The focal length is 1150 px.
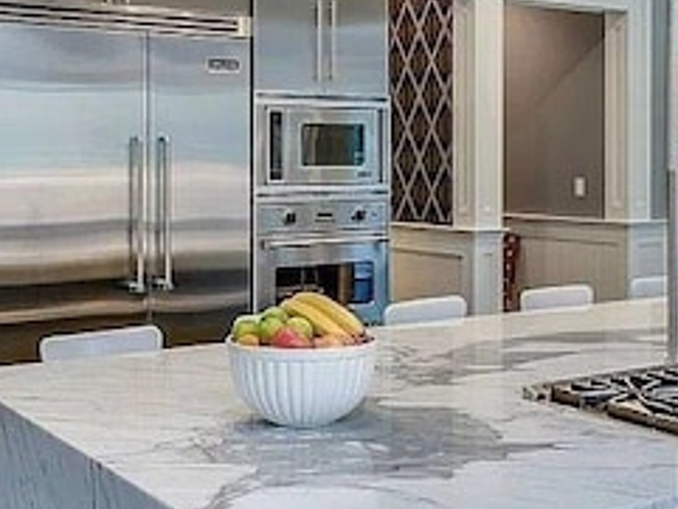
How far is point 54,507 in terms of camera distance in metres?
2.11

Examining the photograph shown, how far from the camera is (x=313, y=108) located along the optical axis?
16.8 ft

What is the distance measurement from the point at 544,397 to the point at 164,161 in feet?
8.62

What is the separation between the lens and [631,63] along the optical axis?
687cm

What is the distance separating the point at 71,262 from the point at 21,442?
89.5 inches

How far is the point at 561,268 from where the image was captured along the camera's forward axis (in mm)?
7422

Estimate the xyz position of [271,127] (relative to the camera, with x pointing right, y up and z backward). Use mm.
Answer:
(-294, 556, -4991)

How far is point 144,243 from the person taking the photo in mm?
4645

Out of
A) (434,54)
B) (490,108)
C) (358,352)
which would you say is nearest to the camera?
(358,352)

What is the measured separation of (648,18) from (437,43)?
1.37 m

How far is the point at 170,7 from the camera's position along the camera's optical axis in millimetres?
4639

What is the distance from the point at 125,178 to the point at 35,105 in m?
0.46

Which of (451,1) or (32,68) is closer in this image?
(32,68)

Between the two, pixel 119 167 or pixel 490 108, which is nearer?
pixel 119 167

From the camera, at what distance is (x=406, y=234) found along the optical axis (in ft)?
23.4

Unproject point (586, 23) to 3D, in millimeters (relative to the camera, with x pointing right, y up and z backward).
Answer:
(1584, 1477, -7227)

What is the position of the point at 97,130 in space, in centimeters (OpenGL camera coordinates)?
(-94, 49, -447)

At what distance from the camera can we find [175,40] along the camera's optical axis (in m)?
4.67

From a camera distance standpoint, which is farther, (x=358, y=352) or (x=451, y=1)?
(x=451, y=1)

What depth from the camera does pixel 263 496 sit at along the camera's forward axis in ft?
5.70

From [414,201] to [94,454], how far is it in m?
5.63

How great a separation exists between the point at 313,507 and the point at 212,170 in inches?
128

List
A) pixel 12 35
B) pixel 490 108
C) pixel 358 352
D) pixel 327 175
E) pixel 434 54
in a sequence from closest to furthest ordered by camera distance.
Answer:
pixel 358 352 < pixel 12 35 < pixel 327 175 < pixel 490 108 < pixel 434 54
